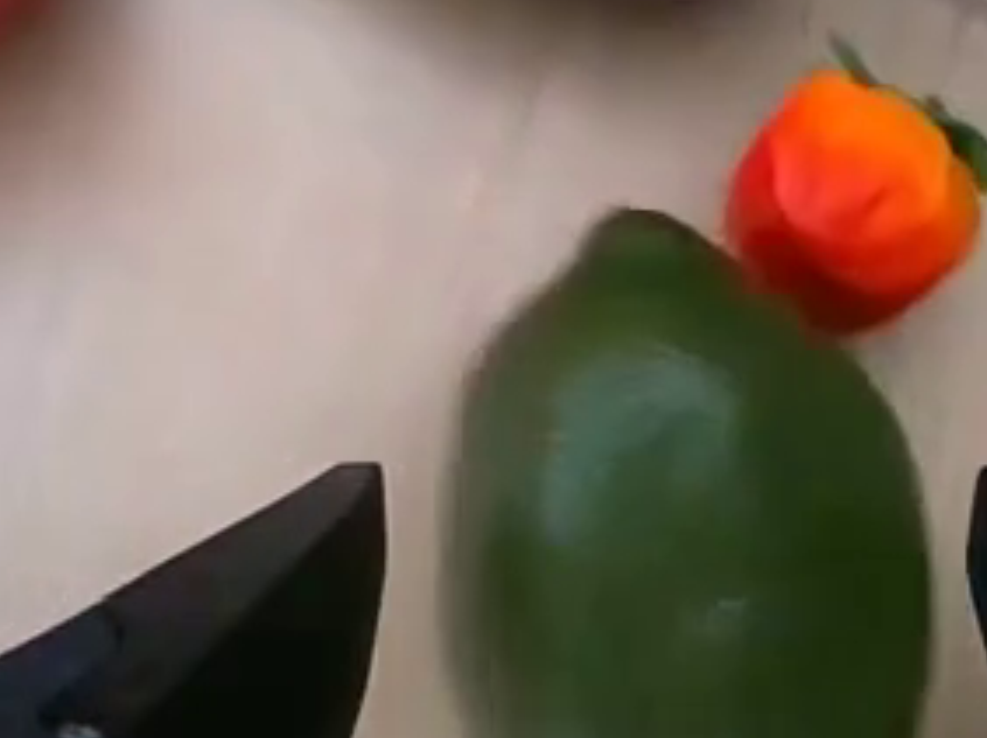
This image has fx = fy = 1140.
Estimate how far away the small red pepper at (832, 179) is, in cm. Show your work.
True size ~ 2.8 cm
Edge pixels: (764, 127), (953, 271)
Size in pixels = sqrt((953 - 764)**2 + (271 - 127)**2) = 238 px
Depth = focal length * true size / size in pixels = 1140 * 2.8 / 238 = 13.4 cm
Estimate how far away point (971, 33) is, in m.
0.168
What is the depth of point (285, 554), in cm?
8.3
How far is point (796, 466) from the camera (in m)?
0.106
